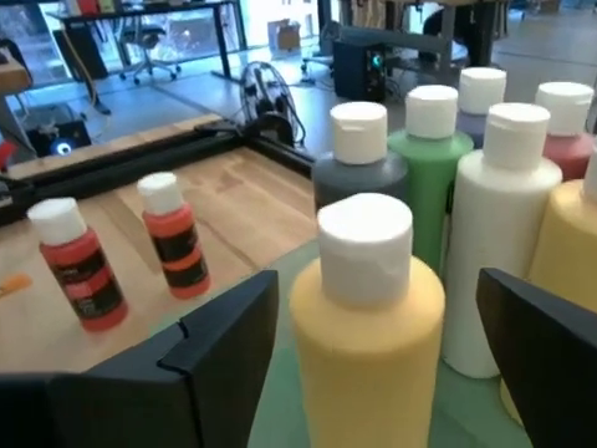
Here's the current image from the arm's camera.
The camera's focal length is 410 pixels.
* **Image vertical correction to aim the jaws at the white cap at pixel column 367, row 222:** Up.
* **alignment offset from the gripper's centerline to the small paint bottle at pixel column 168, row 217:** Left 14.1cm, then down 4.5cm.
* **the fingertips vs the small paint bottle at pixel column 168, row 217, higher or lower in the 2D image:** Lower.
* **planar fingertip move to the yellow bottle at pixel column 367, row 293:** Left 0.6cm, then down 0.2cm.
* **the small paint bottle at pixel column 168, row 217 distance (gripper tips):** 23.1cm.
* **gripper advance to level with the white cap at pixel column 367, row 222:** 0.9cm.
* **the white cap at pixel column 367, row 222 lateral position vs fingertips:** Left 0.6cm.
